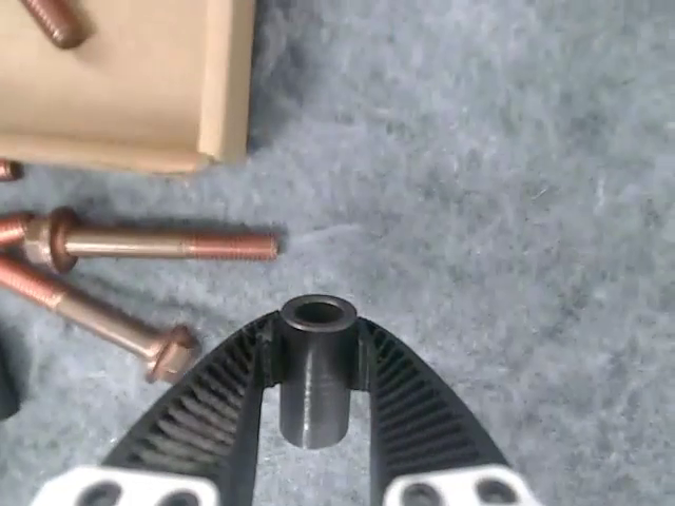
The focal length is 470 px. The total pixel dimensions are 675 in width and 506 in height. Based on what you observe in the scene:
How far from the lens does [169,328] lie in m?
0.163

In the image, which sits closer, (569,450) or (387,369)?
(387,369)

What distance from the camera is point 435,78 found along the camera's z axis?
154 mm

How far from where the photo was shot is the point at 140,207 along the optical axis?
0.160m

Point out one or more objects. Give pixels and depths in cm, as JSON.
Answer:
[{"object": "sleeve", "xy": [314, 395], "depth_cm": 11.5}]

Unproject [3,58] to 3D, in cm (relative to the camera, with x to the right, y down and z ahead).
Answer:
(-11.1, -6.3, 15.2)

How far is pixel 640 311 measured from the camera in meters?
0.163

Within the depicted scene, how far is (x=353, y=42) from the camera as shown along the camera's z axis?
0.501 feet

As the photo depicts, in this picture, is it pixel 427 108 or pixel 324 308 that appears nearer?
pixel 324 308

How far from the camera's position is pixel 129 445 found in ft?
0.265

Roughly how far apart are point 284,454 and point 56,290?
9.5 centimetres

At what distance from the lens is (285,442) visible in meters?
0.171

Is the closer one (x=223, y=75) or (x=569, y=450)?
(x=223, y=75)

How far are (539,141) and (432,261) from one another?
5.2 centimetres

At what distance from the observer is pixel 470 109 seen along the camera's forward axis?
0.509ft

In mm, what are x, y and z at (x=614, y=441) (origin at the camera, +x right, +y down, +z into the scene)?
(95, 67, 170)

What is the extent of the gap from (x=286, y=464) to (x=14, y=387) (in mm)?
99

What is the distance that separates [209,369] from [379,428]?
0.038 metres
